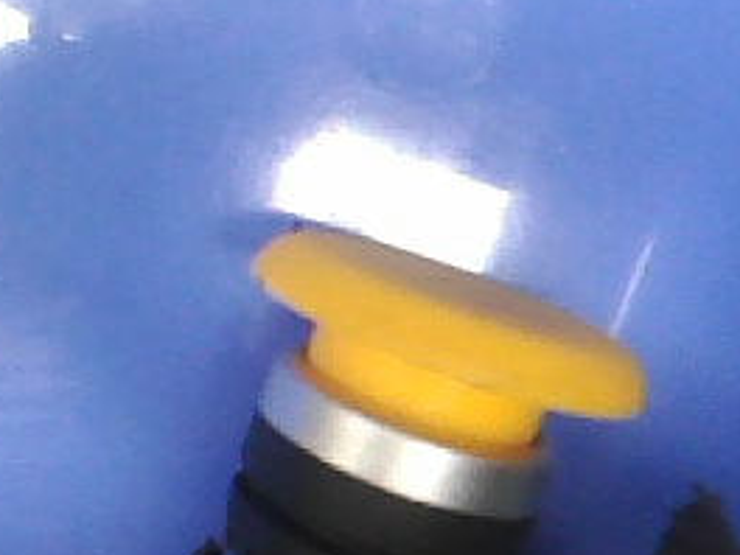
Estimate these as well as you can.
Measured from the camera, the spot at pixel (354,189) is 6.0 inches away.
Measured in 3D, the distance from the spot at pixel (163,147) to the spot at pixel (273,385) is 1.3 inches.
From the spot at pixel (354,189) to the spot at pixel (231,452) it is 1.3 inches.
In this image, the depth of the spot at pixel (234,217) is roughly 5.9 inches.
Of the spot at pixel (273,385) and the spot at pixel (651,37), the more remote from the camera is the spot at pixel (651,37).
